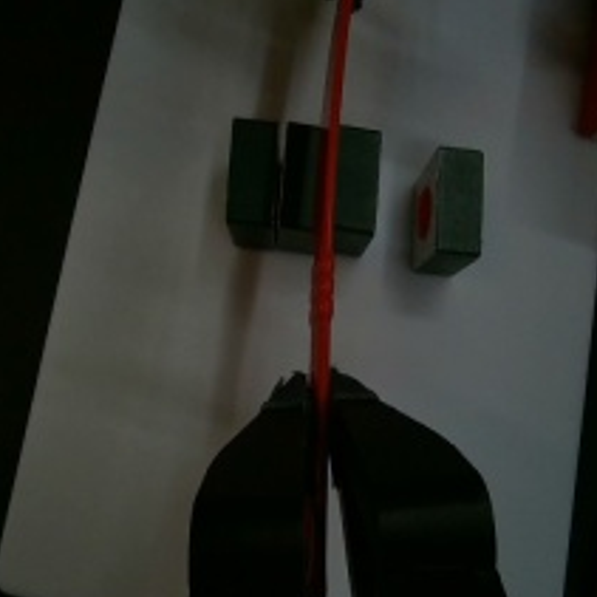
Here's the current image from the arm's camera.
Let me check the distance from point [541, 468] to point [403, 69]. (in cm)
16.9 cm
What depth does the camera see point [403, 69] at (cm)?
Point [403, 69] sits about 23.6 cm away.
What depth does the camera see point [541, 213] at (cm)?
The depth is 23.0 cm.
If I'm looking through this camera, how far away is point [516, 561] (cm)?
I'd estimate 21.1 cm.
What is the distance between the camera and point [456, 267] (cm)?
About 20.3 cm from the camera.
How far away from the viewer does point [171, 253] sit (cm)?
Roughly 22.4 cm from the viewpoint.
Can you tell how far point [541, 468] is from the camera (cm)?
Maybe 21.7 cm.
